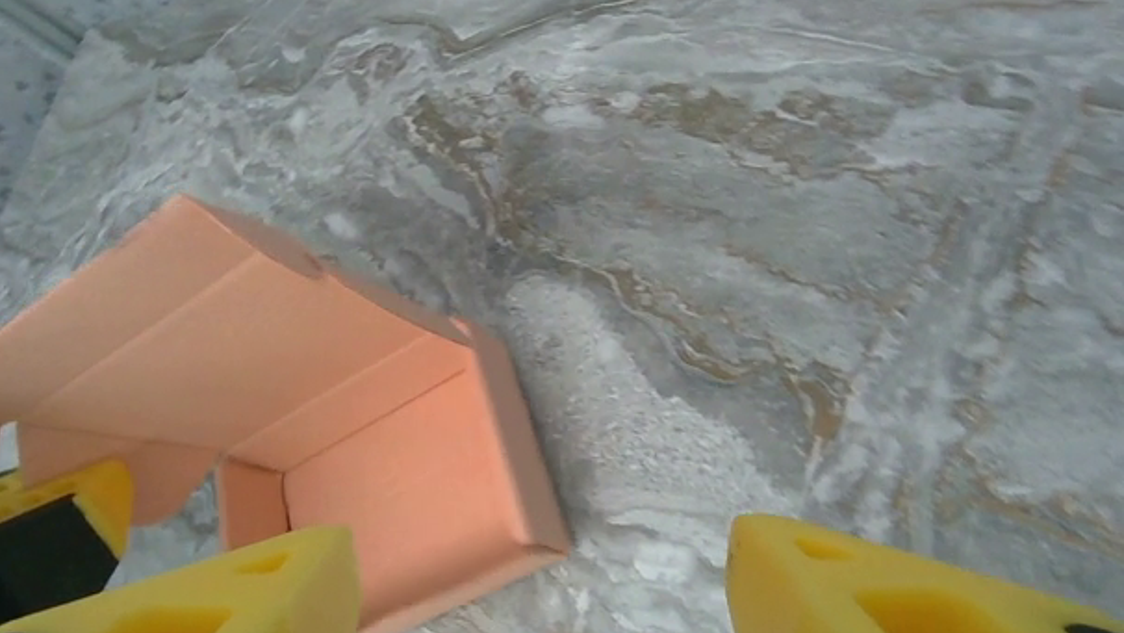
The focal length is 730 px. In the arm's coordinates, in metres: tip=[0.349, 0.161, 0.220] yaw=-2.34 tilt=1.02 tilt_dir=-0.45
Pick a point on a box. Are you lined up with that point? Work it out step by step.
Box: pixel (373, 409)
Where the gripper would land if it went straight down: (804, 622)
Offset right in the picture ≈ -0.179 m
Offset up in the picture ≈ 0.100 m
Picture right, in the arm's axes = (cos(yaw), sin(yaw)) = (cos(-2.34), sin(-2.34)) = (-0.696, -0.718)
Picture up, in the arm's axes = (-sin(yaw), cos(yaw)) = (0.718, -0.696)
Move = offset right × picture right + offset up × picture up = -0.179 × (-0.696, -0.718) + 0.100 × (0.718, -0.696) = (0.196, 0.059) m
New position = tip + move = (0.349, 0.161) + (0.196, 0.059) = (0.545, 0.220) m
Distance to move = √(0.196² + 0.059²) = 0.205 m
Lined up (within 0.02 m)? 0.205 ≥ 0.02, so no
